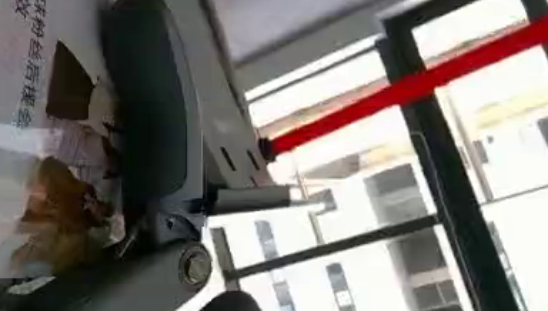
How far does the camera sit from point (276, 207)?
Close to 4.0 ft.
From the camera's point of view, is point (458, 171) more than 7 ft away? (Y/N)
Y.
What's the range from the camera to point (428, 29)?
12.4 ft, roughly.
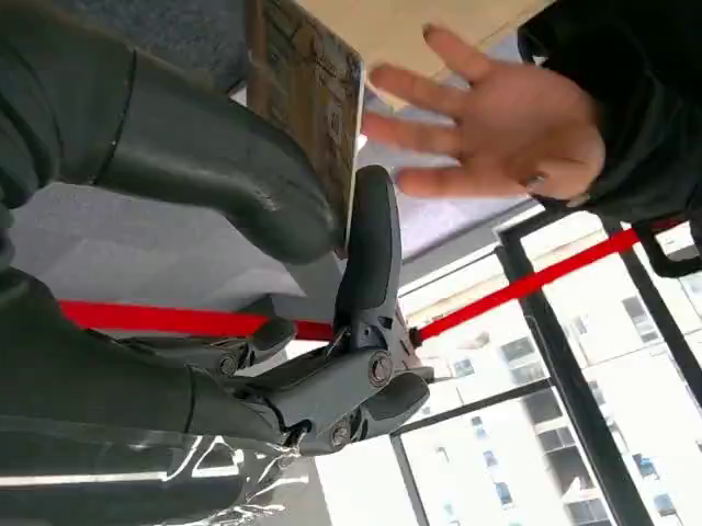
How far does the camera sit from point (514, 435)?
Close to 11.3 ft.
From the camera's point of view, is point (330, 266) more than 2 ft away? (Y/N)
Y.
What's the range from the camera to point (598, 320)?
10.7 ft, roughly.
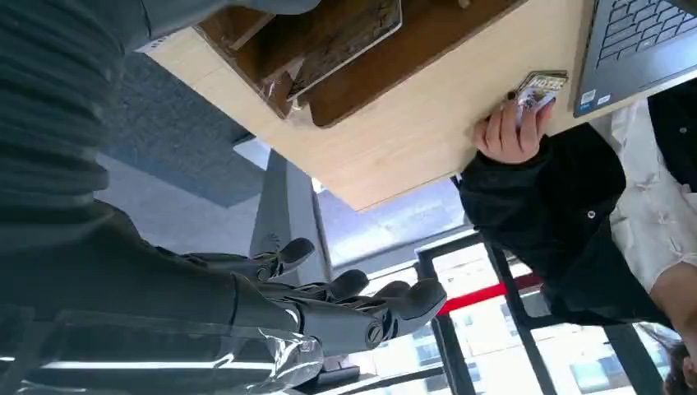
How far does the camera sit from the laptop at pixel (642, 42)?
Close to 1.3 ft.
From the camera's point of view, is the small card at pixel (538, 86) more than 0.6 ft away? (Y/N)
Y.
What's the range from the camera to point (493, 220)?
2.3 ft, roughly.
